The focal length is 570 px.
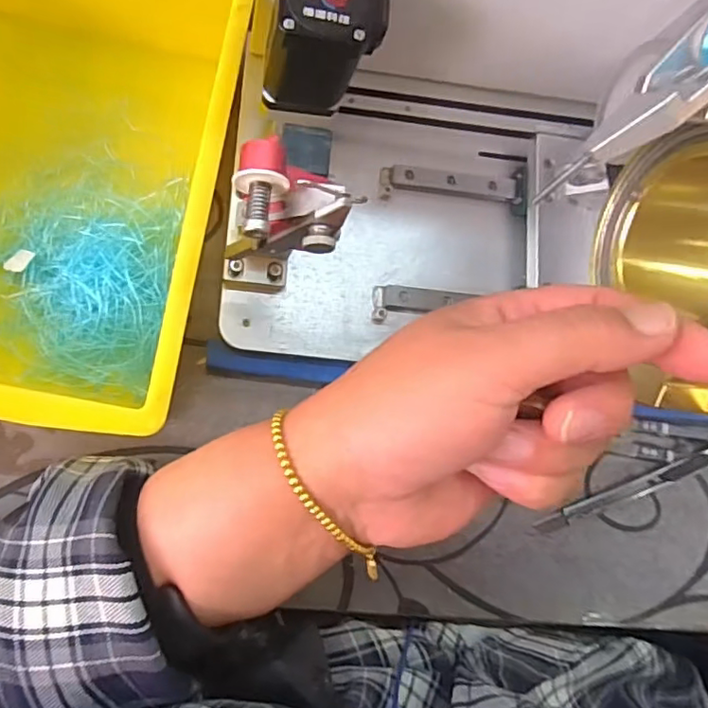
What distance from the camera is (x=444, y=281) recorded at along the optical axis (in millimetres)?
341

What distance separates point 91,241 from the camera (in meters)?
0.287

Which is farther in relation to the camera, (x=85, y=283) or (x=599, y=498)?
(x=599, y=498)

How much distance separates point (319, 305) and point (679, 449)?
0.237 m

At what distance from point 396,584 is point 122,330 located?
0.207 m

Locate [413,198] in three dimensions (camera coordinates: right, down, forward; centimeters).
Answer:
(3.1, -9.2, 34.1)

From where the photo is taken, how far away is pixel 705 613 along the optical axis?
38.2 centimetres

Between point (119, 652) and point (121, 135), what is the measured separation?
270 mm

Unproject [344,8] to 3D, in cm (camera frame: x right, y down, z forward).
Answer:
(-0.6, -15.1, 24.5)

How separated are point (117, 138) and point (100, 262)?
0.279 feet

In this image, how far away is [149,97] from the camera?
1.055 ft

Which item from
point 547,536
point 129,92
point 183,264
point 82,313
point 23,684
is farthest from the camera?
point 547,536

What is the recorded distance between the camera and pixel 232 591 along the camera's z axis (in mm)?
210

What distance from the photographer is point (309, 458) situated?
19.4cm

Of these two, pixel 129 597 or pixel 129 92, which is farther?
pixel 129 92

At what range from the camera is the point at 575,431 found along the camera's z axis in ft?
0.638

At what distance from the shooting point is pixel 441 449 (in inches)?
7.22

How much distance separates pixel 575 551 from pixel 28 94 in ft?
1.370

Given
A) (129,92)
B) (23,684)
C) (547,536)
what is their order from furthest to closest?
(547,536) → (129,92) → (23,684)

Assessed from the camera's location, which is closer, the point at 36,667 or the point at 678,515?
the point at 36,667

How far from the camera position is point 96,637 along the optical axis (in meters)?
0.195

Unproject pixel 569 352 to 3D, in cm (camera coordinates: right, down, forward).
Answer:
(6.1, -0.1, 18.5)

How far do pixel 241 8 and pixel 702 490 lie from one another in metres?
0.381
